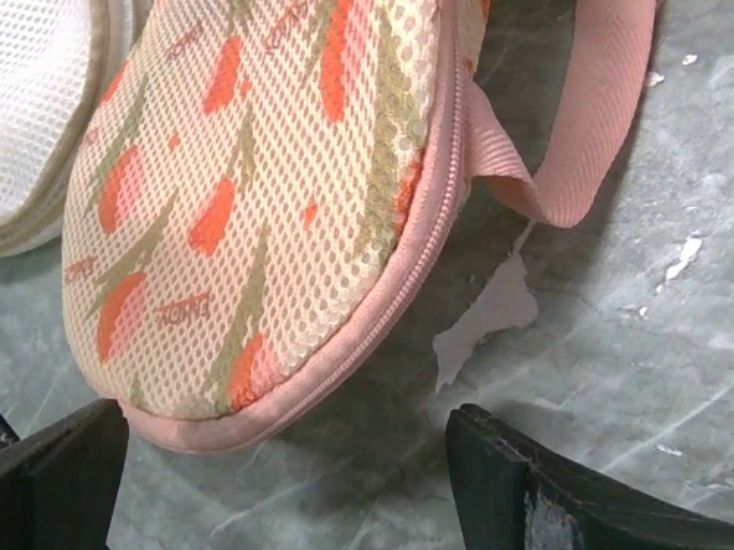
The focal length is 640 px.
How far forward along the gripper's axis does the bag located at column 295, row 134 sit relative to the gripper's fingertips? (in millimetres) Number only. -> 47
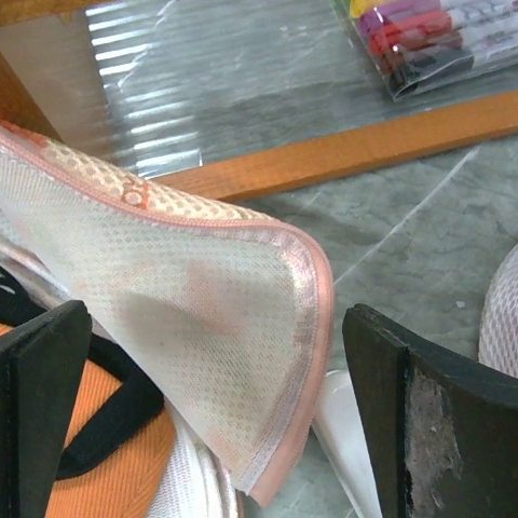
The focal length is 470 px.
How far forward along the gripper's axis does the laundry bag located at column 201, row 281 sit relative to the gripper's fingertips? (in millimetres) Number only. -> 5
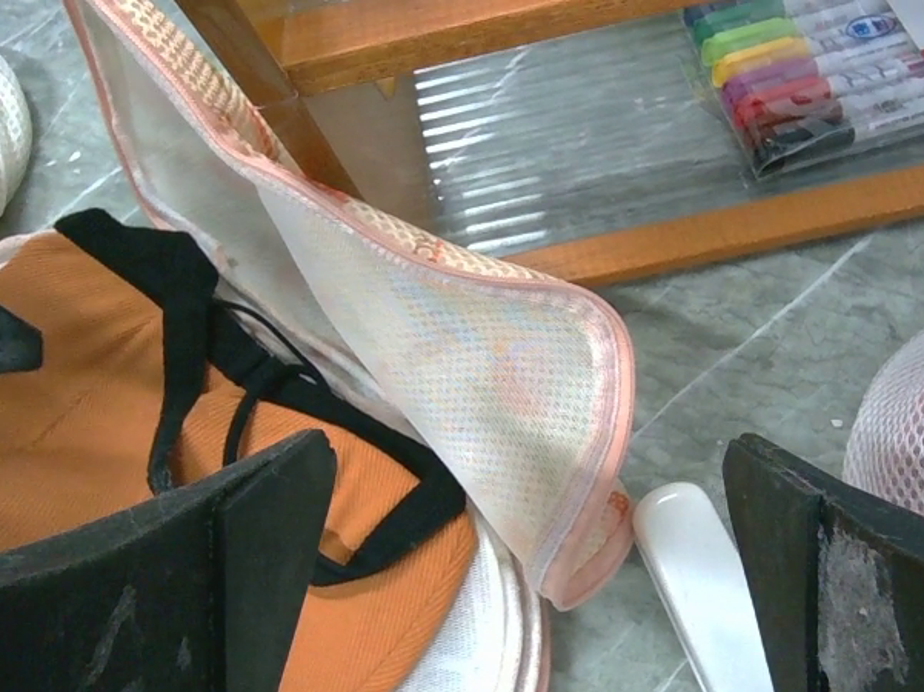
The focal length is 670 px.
How far forward along the gripper's axis does the orange fabric located at column 17, row 446 sit relative to the gripper's fingertips? (in millimetres) Number only. -> 65
